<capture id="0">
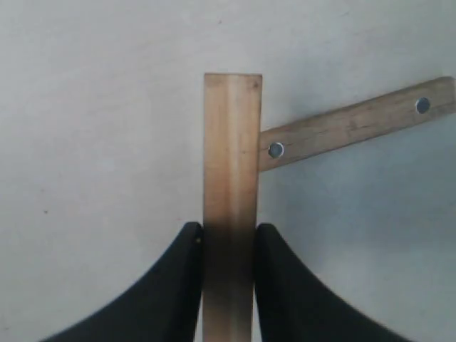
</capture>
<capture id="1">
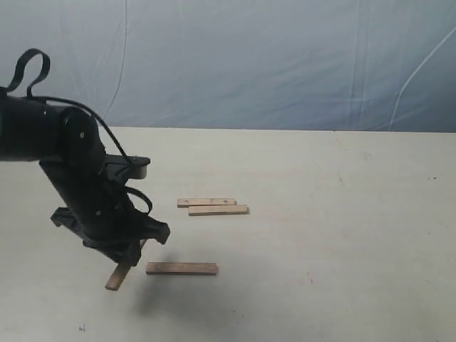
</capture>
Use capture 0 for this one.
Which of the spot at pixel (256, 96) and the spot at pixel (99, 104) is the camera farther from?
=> The spot at pixel (99, 104).
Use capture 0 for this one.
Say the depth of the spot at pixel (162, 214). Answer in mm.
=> The depth is 182 mm.
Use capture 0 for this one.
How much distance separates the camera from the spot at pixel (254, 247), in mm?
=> The spot at pixel (254, 247) sits about 99 mm away.
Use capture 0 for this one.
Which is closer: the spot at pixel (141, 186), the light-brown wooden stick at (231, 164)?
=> The light-brown wooden stick at (231, 164) is in front.
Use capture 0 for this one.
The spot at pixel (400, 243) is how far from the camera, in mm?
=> 200 mm from the camera.
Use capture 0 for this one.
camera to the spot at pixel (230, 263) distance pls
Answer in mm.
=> That's 98 mm.
